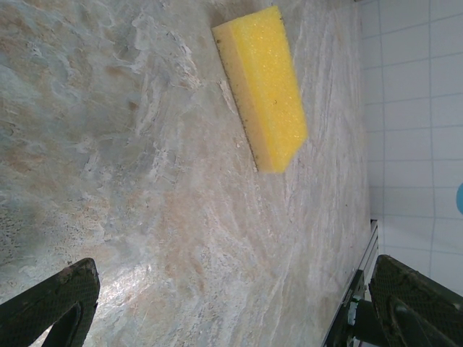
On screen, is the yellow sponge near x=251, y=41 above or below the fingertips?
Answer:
above
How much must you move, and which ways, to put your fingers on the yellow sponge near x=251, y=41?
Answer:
right: 0.012 metres, up: 0.065 metres and forward: 0.138 metres
